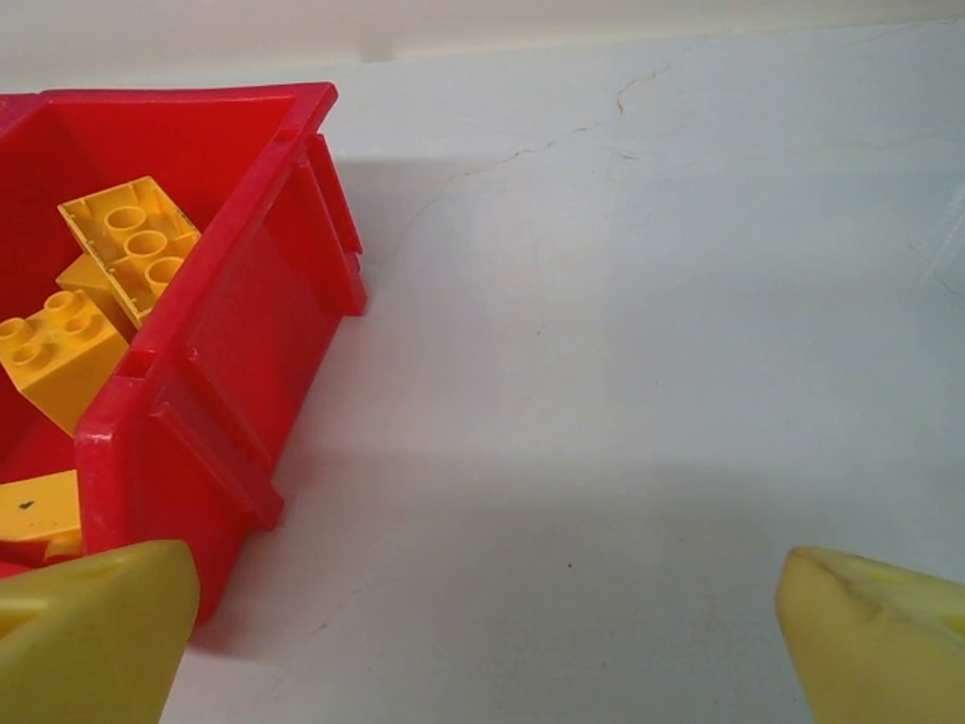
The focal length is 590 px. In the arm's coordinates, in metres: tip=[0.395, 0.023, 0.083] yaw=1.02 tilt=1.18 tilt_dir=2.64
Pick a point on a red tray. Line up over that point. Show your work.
Red tray: at (175, 445)
Where the gripper would land: (517, 682)
Gap right in the image ≈ -0.073 m
Gap up in the image ≈ 0.036 m
Image right, in the arm's axes = (cos(yaw), sin(yaw)) = (cos(1.02), sin(1.02)) = (0.523, 0.852)
Image up, in the arm's axes = (-sin(yaw), cos(yaw)) = (-0.852, 0.523)
Move = gap right * image right + gap up * image up = -0.073 * (0.523, 0.852) + 0.036 * (-0.852, 0.523) = (-0.069, -0.043) m
Target = tip + move = (0.395, 0.023) + (-0.069, -0.043) = (0.326, -0.020) m
Length of the move = sqrt((-0.069)^2 + (-0.043)^2) = 0.081 m
Lined up before the move (within 0.02 m)? 0.081 >= 0.02, so no
